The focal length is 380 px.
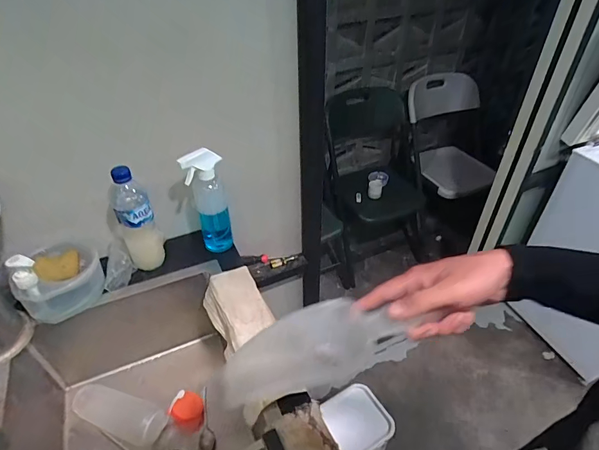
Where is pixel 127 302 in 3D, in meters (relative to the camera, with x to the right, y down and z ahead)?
(-0.347, 0.156, 0.769)

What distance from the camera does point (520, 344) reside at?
1.719 m

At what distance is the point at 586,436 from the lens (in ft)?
0.989

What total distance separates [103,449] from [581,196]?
172.2cm

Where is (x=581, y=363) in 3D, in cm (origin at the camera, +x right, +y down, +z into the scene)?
(107.1, 52.6, 144.9)

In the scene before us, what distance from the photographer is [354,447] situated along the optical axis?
116.6cm

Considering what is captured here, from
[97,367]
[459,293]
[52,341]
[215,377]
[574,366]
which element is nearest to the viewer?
[459,293]

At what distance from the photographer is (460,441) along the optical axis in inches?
53.99

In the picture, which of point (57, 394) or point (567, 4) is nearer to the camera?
point (57, 394)

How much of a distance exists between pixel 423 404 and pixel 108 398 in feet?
3.707

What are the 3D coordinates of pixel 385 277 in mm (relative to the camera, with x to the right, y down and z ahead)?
(493, 301, 2191)

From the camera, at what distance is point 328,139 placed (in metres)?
1.680

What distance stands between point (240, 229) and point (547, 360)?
56.66 inches

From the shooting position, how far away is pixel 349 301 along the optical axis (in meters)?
0.412

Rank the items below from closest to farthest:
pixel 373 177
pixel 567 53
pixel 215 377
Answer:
pixel 215 377
pixel 567 53
pixel 373 177

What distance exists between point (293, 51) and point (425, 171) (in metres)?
1.479

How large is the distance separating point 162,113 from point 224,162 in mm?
217

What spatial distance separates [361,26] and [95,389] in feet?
5.074

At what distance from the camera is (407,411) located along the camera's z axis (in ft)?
4.646

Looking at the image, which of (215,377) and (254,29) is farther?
(215,377)

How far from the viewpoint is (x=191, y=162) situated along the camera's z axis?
0.680 meters

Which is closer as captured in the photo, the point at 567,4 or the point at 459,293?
the point at 459,293

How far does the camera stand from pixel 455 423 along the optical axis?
1403 mm
